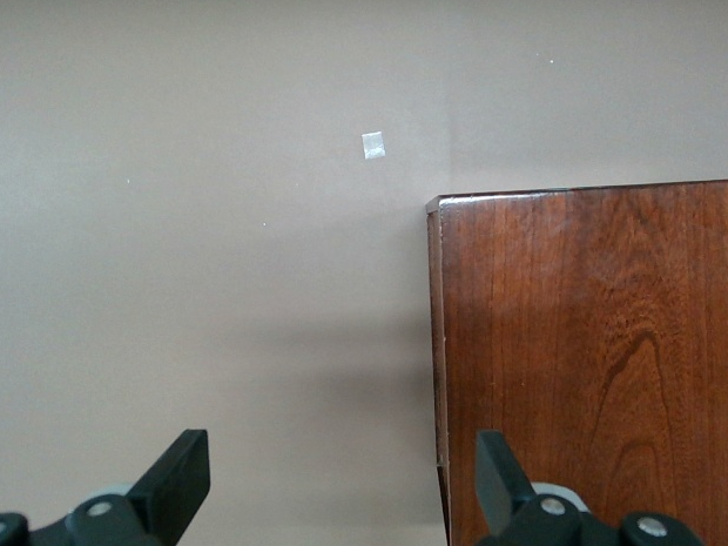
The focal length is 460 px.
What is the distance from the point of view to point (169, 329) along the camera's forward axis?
594mm

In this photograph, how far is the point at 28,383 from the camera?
618mm

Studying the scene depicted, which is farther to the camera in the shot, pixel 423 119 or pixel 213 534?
pixel 213 534

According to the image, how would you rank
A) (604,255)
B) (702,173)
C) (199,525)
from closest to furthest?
(604,255), (702,173), (199,525)

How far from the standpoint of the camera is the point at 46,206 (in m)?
0.59

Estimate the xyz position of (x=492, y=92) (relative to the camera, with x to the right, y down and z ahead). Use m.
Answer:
(0.151, -0.213, 0.531)

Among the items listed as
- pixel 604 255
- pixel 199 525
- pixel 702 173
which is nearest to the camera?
pixel 604 255

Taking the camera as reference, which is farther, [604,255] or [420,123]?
[420,123]

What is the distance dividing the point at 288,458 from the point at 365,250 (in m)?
0.29

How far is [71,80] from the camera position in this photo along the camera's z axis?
56.6 centimetres

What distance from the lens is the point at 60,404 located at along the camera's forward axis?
618mm

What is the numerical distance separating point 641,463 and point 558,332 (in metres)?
0.13

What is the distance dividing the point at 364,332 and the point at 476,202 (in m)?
0.28

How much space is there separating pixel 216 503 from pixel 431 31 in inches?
26.14

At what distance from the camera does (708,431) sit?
351 millimetres

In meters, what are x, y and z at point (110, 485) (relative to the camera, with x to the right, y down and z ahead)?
(-0.347, 0.292, 0.624)

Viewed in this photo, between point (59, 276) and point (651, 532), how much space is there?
2.243ft

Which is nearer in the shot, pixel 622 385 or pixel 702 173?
pixel 622 385

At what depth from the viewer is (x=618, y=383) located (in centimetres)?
35.2

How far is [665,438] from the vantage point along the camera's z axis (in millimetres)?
354

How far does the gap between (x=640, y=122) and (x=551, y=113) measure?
0.341 feet

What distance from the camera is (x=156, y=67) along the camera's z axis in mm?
556

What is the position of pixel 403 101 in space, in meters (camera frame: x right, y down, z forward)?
(0.047, -0.204, 0.540)
